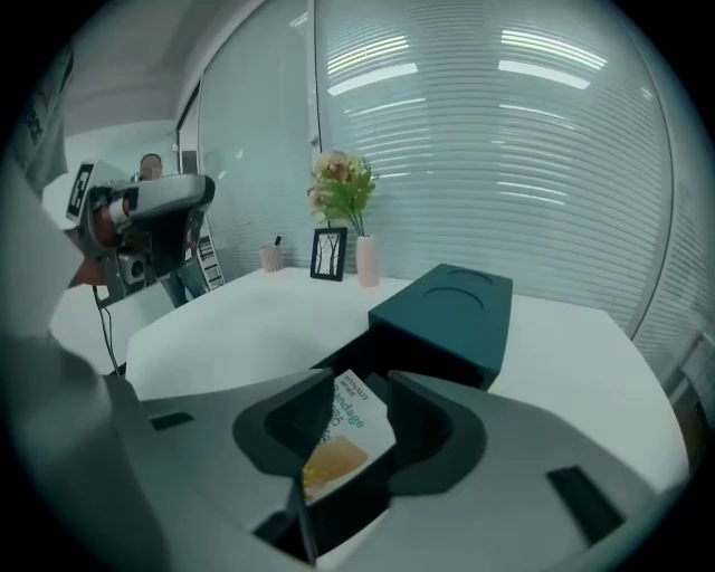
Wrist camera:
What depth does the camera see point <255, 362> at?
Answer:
23.0 cm
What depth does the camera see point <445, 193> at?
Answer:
34.1 cm
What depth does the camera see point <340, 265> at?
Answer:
47.8 cm
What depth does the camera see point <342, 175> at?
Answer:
31.6 cm
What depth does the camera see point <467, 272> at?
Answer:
30.0 cm
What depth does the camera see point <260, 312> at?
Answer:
36.2 cm
